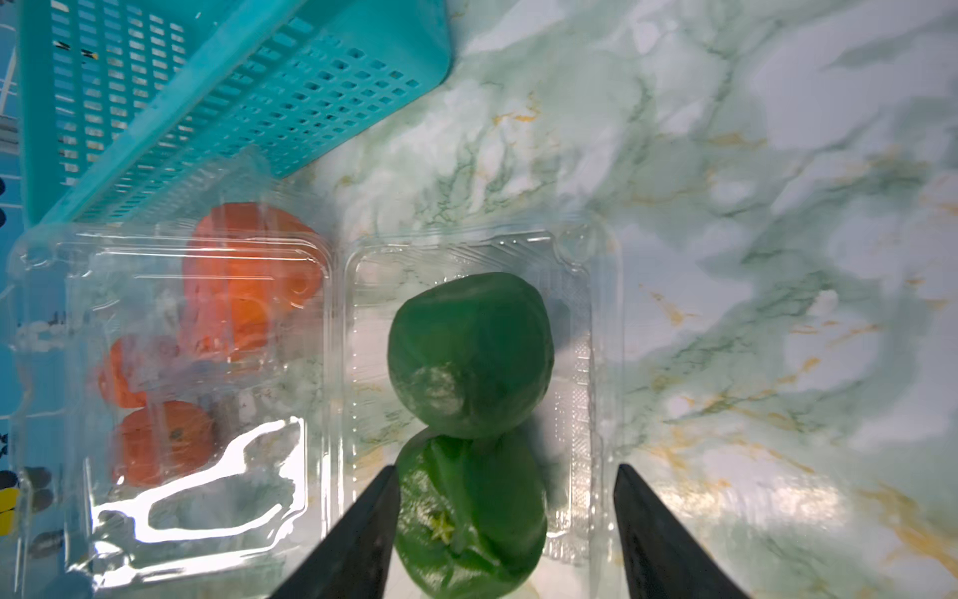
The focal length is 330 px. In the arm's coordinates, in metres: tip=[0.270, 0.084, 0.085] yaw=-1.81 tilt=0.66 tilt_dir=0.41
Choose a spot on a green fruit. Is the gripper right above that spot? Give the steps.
Green fruit: pixel (467, 518)
Where the gripper would land: (567, 408)
Offset right in the picture ≈ -0.028 m
Offset up in the picture ≈ -0.030 m
Picture right, in the arm's axes = (cos(yaw), sin(yaw)) = (cos(-1.81), sin(-1.81)) = (-0.237, -0.972)
Picture up, in the arm's axes = (-sin(yaw), cos(yaw)) = (0.972, -0.237)
Move = offset right * picture right + offset up * picture up = -0.028 * (-0.237, -0.972) + (-0.030) * (0.972, -0.237) = (-0.023, 0.034) m
Goal = tip + move = (0.270, 0.084) + (-0.023, 0.034) = (0.247, 0.118) m
Distance to move = sqrt((-0.023)^2 + 0.034^2) = 0.041 m
Lined up (within 0.02 m)? 0.041 >= 0.02, so no
